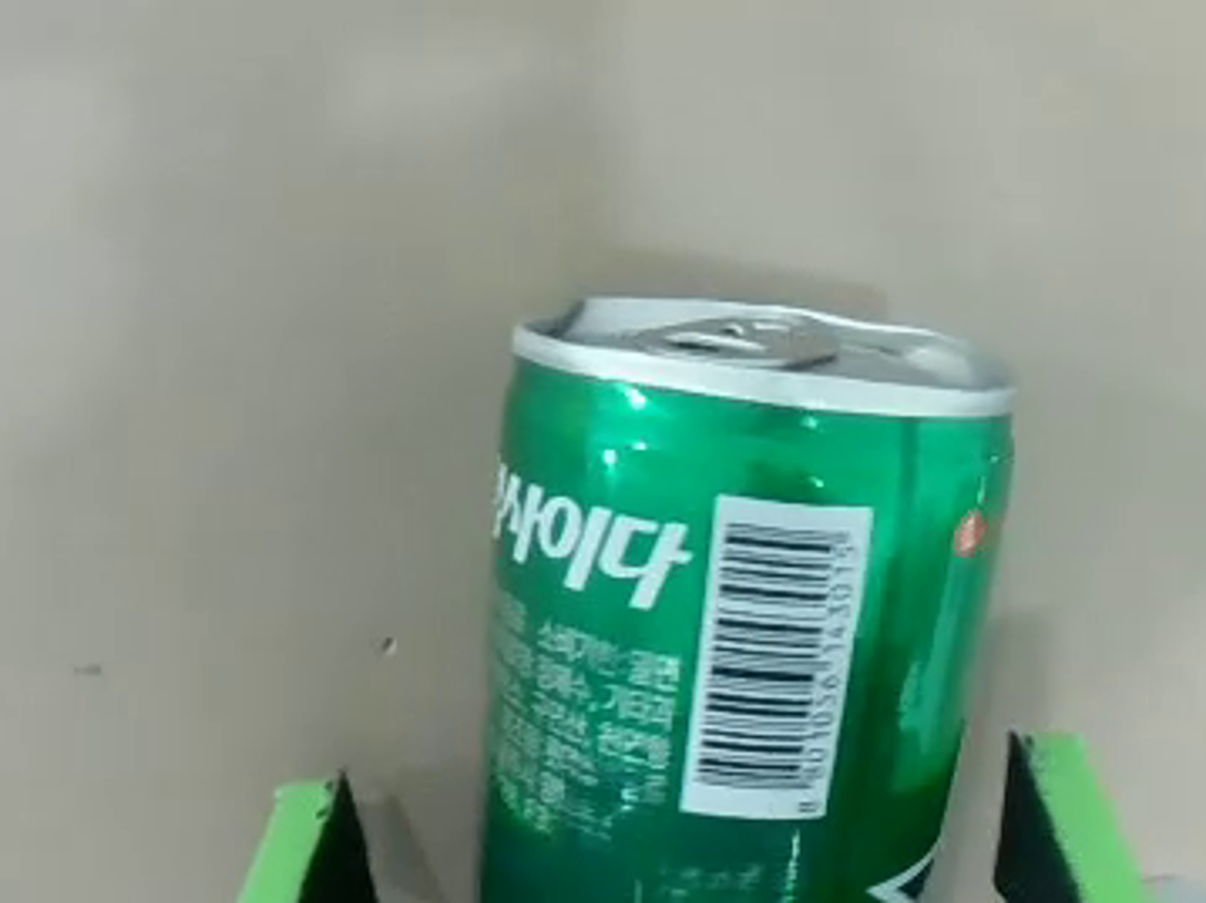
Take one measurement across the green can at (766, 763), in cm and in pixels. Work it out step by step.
True size ≈ 4.7 cm
Edges: (490, 744), (949, 776)
Apparent size = √((949 − 490)² + (776 − 744)²) = 460 px
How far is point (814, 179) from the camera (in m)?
0.141
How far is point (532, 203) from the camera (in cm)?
13.8
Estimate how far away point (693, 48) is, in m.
0.135
